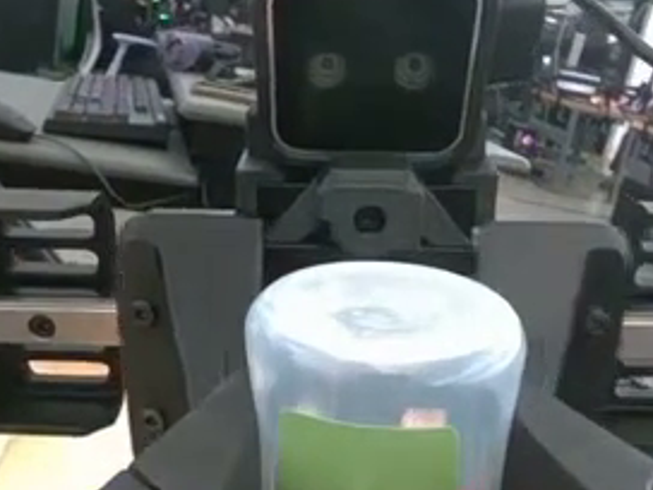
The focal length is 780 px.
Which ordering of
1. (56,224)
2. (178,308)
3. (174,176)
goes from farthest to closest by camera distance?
(174,176), (56,224), (178,308)

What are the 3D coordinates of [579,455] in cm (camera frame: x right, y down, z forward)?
(2.6, 2.1, 7.8)

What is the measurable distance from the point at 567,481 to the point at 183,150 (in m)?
0.992

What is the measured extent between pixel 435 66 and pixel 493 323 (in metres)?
0.092

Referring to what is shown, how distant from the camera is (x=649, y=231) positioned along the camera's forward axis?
173 millimetres

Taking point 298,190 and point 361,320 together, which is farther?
point 298,190

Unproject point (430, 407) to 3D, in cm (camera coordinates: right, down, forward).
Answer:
(1.1, 1.7, 8.1)

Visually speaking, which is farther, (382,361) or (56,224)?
(56,224)

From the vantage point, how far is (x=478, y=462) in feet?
0.279

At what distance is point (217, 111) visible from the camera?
3.120 feet

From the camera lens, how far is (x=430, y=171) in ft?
0.600

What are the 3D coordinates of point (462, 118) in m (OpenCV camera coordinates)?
(0.031, -0.028, 0.176)

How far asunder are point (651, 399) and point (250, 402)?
0.116m

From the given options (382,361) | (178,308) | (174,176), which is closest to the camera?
(382,361)

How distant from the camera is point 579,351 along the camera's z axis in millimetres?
148

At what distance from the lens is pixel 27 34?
15.879ft

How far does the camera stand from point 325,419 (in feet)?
0.268

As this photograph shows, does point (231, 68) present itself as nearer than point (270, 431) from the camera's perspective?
No

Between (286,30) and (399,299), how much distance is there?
86mm

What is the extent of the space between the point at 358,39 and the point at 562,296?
67 mm

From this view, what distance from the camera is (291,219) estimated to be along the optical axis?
17.5cm

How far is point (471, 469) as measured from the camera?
85 mm

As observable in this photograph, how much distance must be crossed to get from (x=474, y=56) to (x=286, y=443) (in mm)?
109
